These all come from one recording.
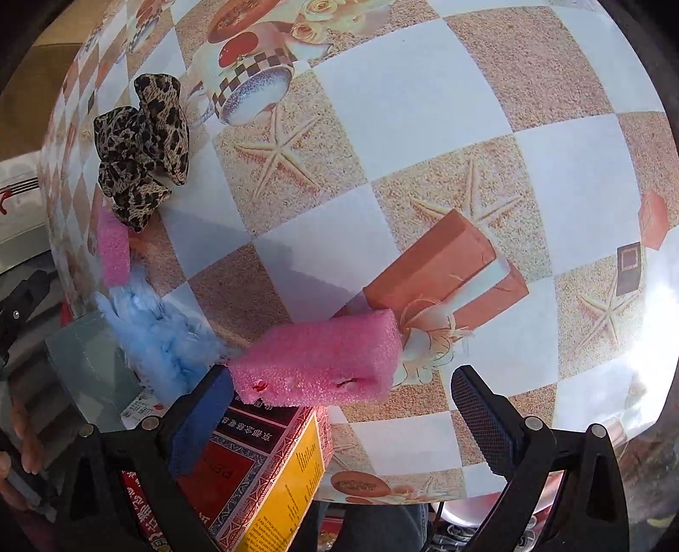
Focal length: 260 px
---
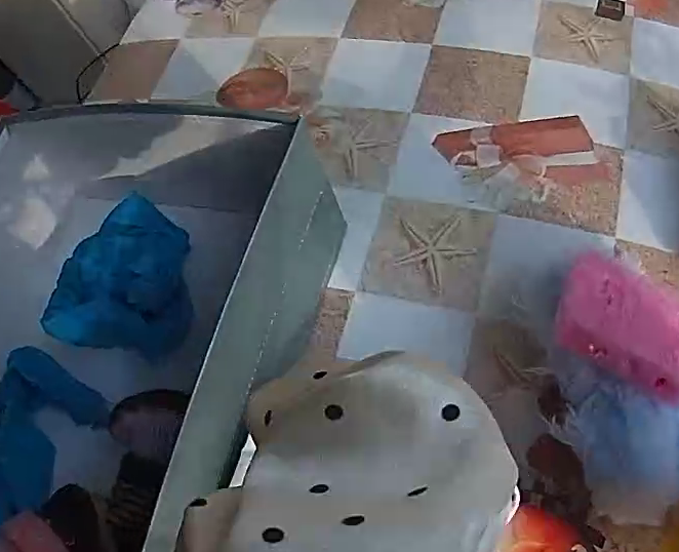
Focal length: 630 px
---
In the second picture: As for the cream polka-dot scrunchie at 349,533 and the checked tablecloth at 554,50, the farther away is the checked tablecloth.
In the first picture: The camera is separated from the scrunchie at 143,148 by 9 cm.
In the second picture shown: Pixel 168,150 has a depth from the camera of 34 cm.
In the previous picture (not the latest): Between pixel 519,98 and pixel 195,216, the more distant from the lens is pixel 195,216.
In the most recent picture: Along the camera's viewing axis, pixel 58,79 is 126 cm out.
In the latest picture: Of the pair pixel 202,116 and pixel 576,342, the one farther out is pixel 202,116.
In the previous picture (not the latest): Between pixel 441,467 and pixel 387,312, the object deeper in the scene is pixel 441,467.
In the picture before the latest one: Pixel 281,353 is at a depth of 11 cm.
